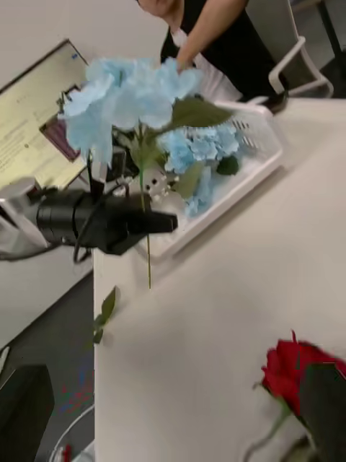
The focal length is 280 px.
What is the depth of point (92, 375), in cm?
172.0
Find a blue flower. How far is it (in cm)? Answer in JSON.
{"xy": [202, 199], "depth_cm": 63.2}
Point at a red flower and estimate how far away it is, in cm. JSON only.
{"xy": [284, 371], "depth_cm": 25.9}
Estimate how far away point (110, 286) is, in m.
0.71
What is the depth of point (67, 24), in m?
1.90
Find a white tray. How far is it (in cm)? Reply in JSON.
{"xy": [262, 146], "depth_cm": 60.3}
